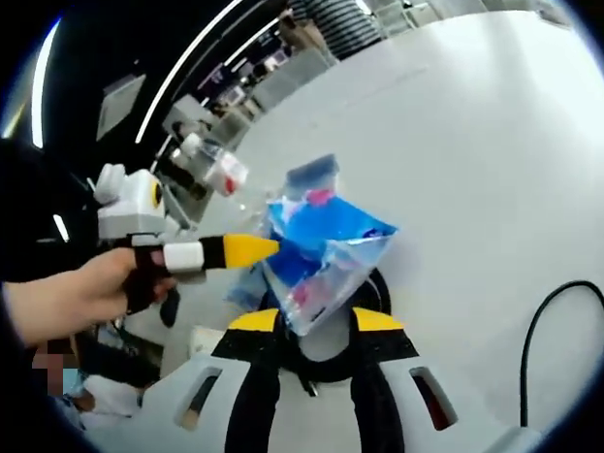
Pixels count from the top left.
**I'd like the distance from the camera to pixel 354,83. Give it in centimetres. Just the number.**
42.8

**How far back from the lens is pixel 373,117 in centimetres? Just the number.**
28.3

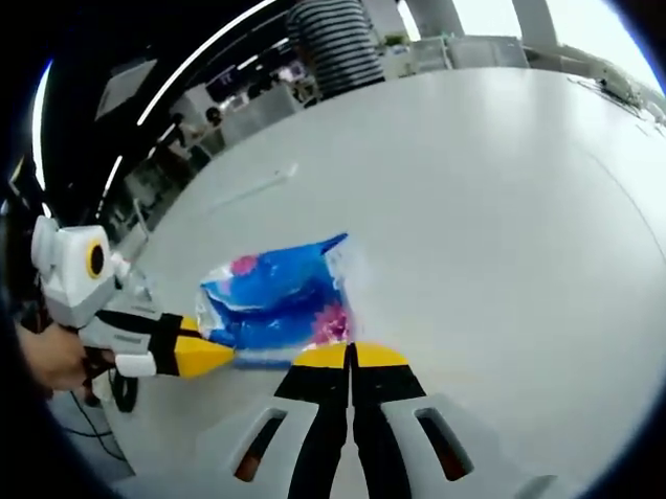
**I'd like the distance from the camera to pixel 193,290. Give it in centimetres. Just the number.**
25.9

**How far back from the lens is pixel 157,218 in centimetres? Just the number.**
348.4

